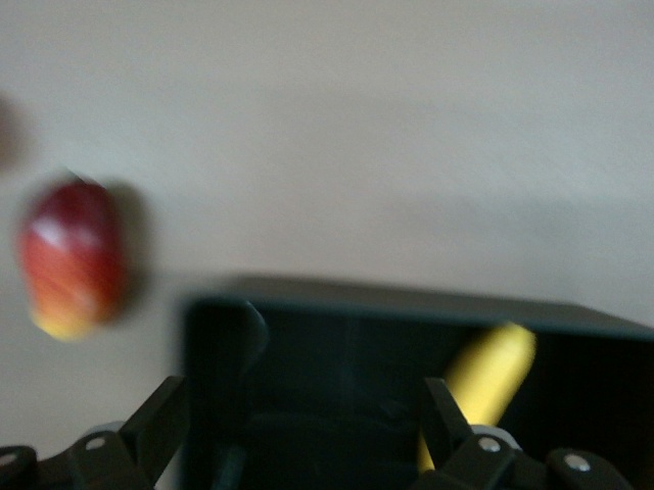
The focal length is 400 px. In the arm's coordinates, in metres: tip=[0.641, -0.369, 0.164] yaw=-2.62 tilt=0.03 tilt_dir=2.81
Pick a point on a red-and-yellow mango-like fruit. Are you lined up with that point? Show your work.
Red-and-yellow mango-like fruit: at (72, 249)
Where the gripper would land: (314, 302)
Error right in the picture ≈ -0.161 m
Error up in the picture ≈ 0.053 m
Picture right, in the arm's axes = (cos(yaw), sin(yaw)) = (cos(-2.62), sin(-2.62)) = (-0.867, -0.498)
Picture up, in the arm's axes = (-sin(yaw), cos(yaw)) = (0.498, -0.867)
Move = error right * picture right + error up * picture up = -0.161 * (-0.867, -0.498) + 0.053 * (0.498, -0.867) = (0.166, 0.034) m
New position = tip + move = (0.641, -0.369) + (0.166, 0.034) = (0.807, -0.335) m
Distance to move = sqrt(0.166^2 + 0.034^2) = 0.169 m
Lined up (within 0.02 m)? 0.169 >= 0.02, so no
